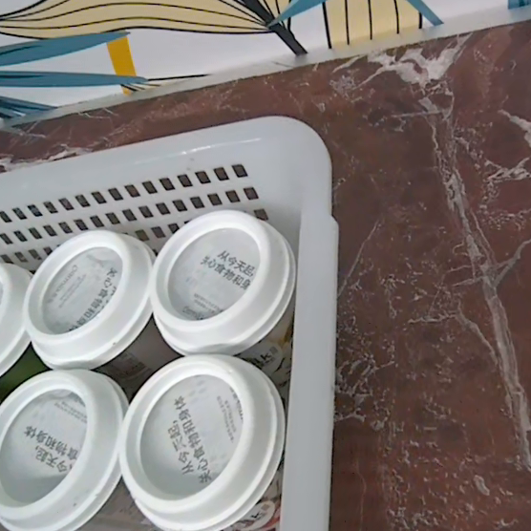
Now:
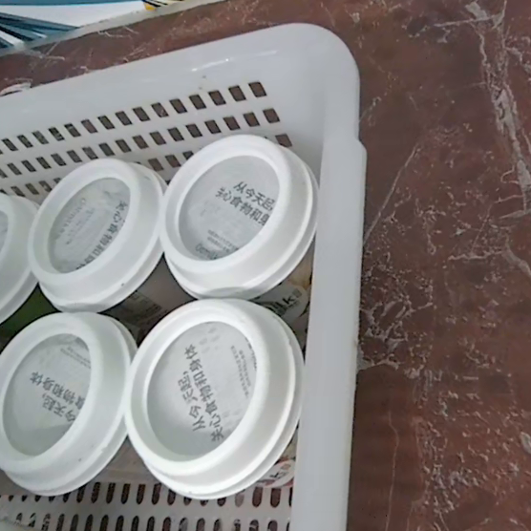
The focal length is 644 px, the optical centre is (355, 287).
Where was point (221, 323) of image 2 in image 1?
[209, 376]
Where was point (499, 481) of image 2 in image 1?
[457, 520]
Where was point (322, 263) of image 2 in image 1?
[301, 321]
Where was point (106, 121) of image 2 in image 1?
[98, 197]
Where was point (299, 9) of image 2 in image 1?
[269, 98]
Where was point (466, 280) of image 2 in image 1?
[424, 340]
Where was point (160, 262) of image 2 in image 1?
[149, 323]
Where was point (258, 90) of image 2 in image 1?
[240, 171]
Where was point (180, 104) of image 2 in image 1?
[169, 182]
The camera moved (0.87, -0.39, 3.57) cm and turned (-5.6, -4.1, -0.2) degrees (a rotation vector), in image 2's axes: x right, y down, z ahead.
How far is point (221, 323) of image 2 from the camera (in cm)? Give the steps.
In image 1: (209, 376)
Lens distortion: small, but non-square pixels can throw off triangulation
Estimated depth: about 25.6 cm
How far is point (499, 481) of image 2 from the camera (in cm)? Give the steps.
In image 1: (457, 520)
Lens distortion: small, but non-square pixels can throw off triangulation
Estimated depth: about 27.3 cm
